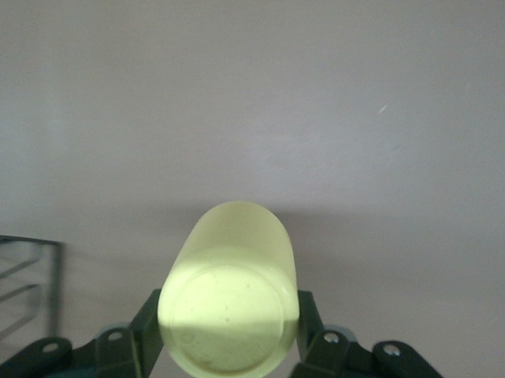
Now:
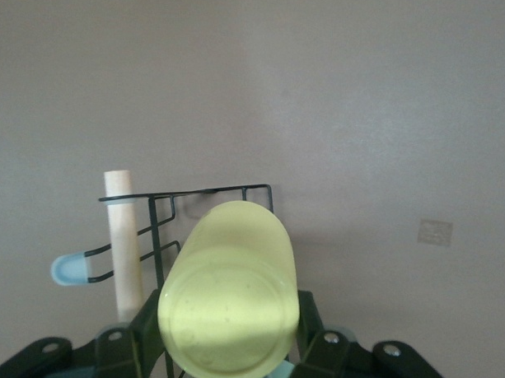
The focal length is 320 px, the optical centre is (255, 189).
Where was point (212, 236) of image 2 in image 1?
moved
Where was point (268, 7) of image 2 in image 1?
[86, 97]
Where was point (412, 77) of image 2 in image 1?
[185, 182]
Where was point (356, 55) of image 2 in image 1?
[146, 154]
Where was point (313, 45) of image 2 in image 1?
[115, 138]
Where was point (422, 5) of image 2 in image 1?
[202, 125]
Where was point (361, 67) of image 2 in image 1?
[148, 165]
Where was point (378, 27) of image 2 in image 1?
[167, 135]
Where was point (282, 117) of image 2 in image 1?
[83, 192]
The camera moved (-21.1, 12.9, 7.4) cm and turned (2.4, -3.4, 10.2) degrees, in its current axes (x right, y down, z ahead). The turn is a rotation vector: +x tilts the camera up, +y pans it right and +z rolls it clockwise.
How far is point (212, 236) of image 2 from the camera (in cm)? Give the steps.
In image 1: it moved, so can't triangulate
Estimated depth ≈ 14.6 cm
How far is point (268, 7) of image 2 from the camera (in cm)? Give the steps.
In image 1: (86, 97)
Lens distortion: small
With the camera's turn undone = (86, 97) rotated by (-2.4, 3.4, -10.2) degrees = (99, 142)
Disparity in x = 99 − 268 = -169 px
Pixels from centre = 99 − 255 = -156 px
Depth = (focal length × move right − pixels from centre × move ahead) / disparity = (320 × (-21.1) − (-156) × 7.4) / (-169) = (-6752 − (-1154.4)) / (-169) = -5597.6 / (-169) = 33.1 cm
